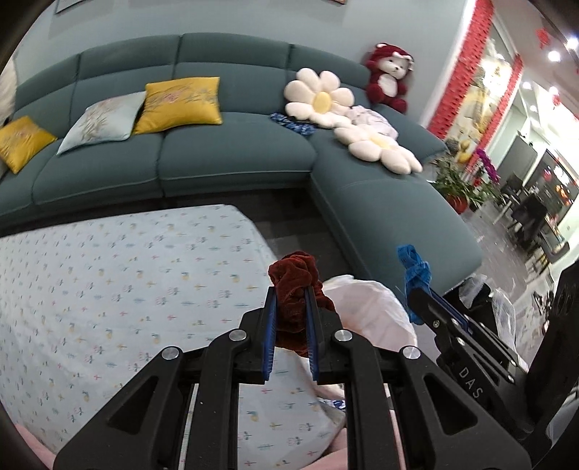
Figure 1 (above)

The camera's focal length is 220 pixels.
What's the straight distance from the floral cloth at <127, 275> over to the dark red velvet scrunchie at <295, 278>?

39.6 centimetres

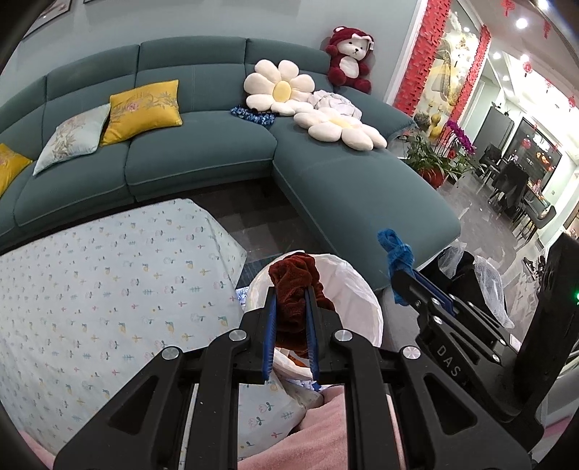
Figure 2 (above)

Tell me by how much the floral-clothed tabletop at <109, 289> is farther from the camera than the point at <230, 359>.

26.1 centimetres

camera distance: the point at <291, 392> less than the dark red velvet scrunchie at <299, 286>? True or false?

false

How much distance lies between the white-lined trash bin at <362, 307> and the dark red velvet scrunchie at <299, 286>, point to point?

36.0 centimetres

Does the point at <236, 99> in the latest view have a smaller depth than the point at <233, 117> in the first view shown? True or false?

false

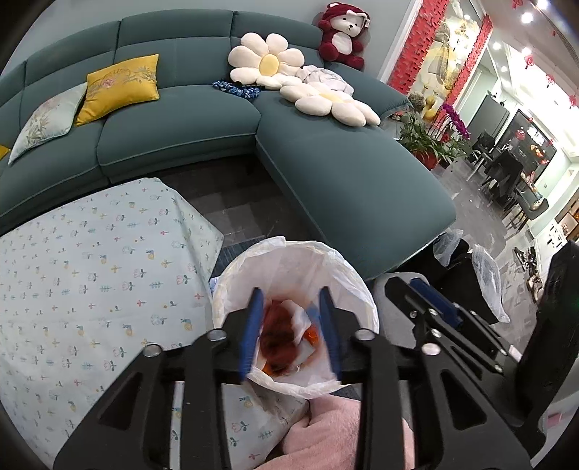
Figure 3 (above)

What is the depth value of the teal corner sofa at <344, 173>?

66.0 centimetres

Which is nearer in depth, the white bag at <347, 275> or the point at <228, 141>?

the white bag at <347, 275>

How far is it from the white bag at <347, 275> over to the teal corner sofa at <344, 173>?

39.2 centimetres

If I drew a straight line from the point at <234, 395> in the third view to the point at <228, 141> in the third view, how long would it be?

88.2 centimetres

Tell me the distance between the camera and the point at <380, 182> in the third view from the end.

86.5 centimetres

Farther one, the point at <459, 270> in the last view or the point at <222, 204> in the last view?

the point at <222, 204> in the last view

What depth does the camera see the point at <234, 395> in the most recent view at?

23.1 centimetres

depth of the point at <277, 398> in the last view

32.4 centimetres

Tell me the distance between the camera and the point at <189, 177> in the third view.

104.7 centimetres

